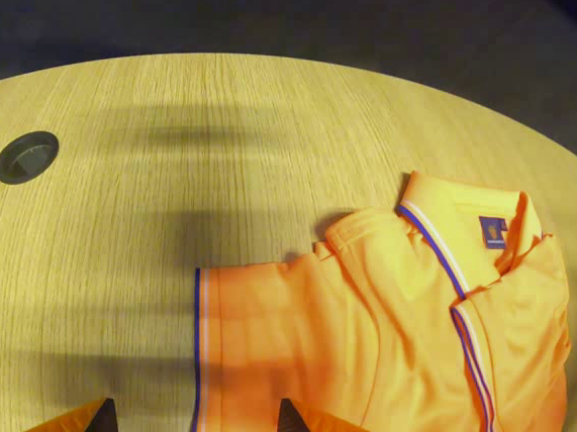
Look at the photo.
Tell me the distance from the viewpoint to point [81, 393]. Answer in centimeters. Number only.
12.7
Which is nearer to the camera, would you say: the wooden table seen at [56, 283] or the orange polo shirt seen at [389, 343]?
wooden table
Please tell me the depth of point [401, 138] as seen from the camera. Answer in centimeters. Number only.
28.4
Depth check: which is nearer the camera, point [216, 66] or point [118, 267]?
point [118, 267]
